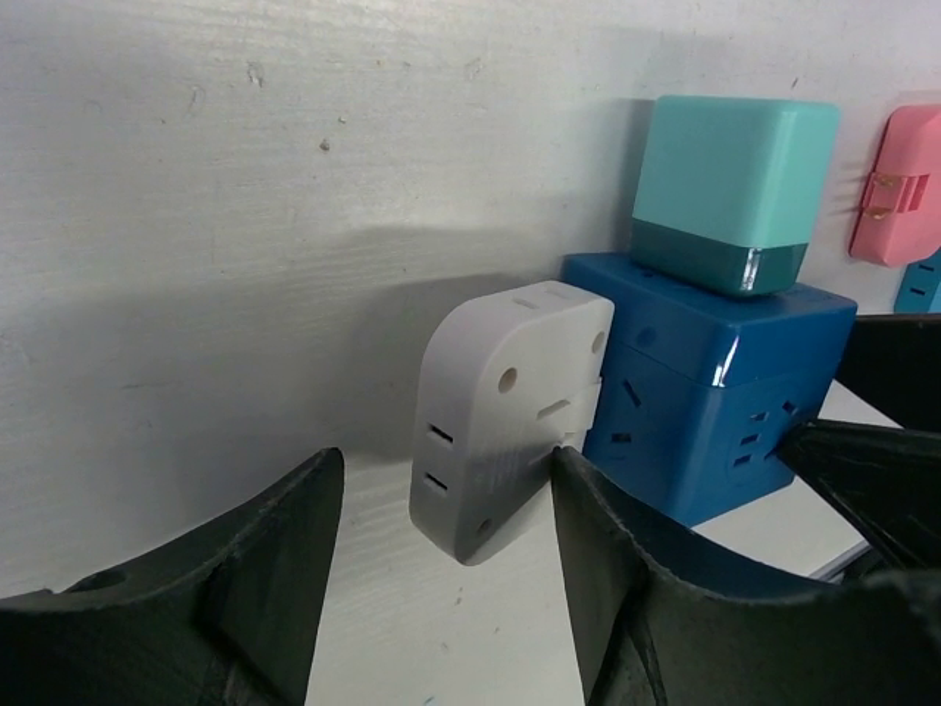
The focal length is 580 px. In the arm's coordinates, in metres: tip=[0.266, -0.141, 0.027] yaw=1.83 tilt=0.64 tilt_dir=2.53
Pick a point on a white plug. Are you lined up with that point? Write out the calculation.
White plug: at (507, 419)
Where the gripper would land, going straight down: (448, 452)
Offset right in the picture ≈ 0.004 m
Offset up in the picture ≈ 0.020 m
Picture right, in the arm's axes = (cos(yaw), sin(yaw)) = (cos(1.83), sin(1.83)) = (-0.256, 0.967)
Picture up, in the arm's axes = (-sin(yaw), cos(yaw)) = (-0.967, -0.256)
Move = offset right × picture right + offset up × picture up = 0.004 × (-0.256, 0.967) + 0.020 × (-0.967, -0.256) = (-0.020, -0.001) m
Goal = tip + move = (0.266, -0.141) + (-0.020, -0.001) = (0.246, -0.142) m
Distance to move = √((-0.020)² + (-0.001)²) = 0.02002 m
Lined up (within 0.02 m)? 0.02002 ≥ 0.02, so no
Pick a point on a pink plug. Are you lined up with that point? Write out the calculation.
Pink plug: at (900, 184)
Where the gripper would land, going straight down: (448, 452)
Offset right in the picture ≈ 0.209 m
Offset up in the picture ≈ 0.052 m
Picture right, in the arm's axes = (cos(yaw), sin(yaw)) = (cos(1.83), sin(1.83)) = (-0.256, 0.967)
Picture up, in the arm's axes = (-sin(yaw), cos(yaw)) = (-0.967, -0.256)
Move = offset right × picture right + offset up × picture up = 0.209 × (-0.256, 0.967) + 0.052 × (-0.967, -0.256) = (-0.104, 0.189) m
Goal = tip + move = (0.266, -0.141) + (-0.104, 0.189) = (0.162, 0.048) m
Distance to move = √((-0.104)² + 0.189²) = 0.216 m
Lined up (within 0.02 m)? 0.216 ≥ 0.02, so no
